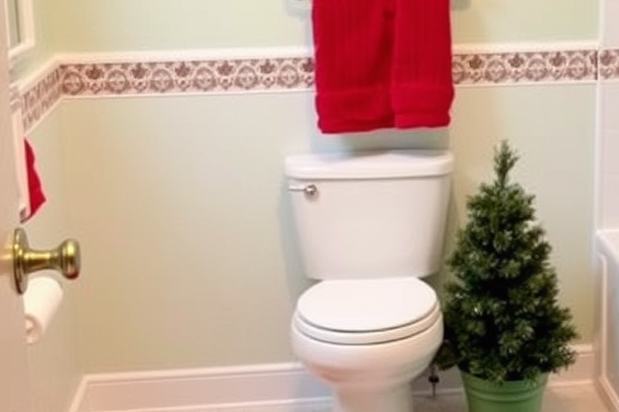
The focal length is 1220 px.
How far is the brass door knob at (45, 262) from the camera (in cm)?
133.1
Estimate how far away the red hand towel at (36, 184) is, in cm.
232.0
